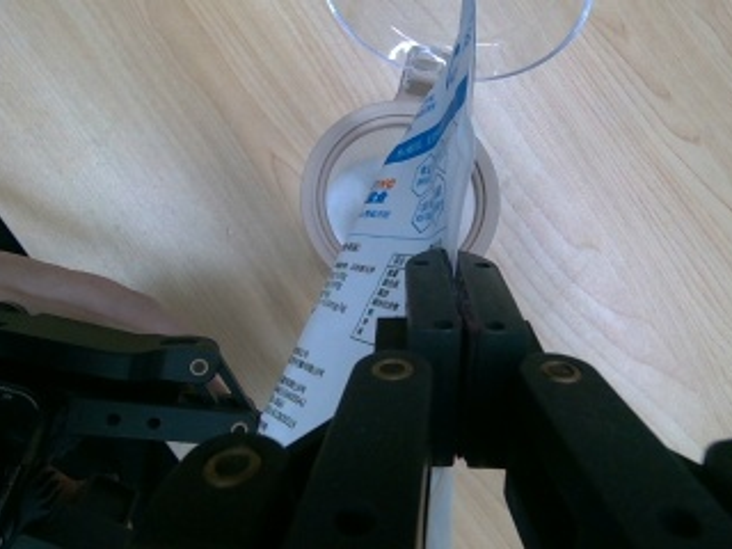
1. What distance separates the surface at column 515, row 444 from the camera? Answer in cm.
7.6
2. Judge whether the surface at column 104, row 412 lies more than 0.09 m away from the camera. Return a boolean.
True
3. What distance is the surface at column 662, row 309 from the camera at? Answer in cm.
29.1
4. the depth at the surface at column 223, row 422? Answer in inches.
5.9
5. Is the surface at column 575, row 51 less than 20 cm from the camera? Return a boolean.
False
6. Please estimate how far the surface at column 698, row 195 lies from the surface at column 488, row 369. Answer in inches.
11.5
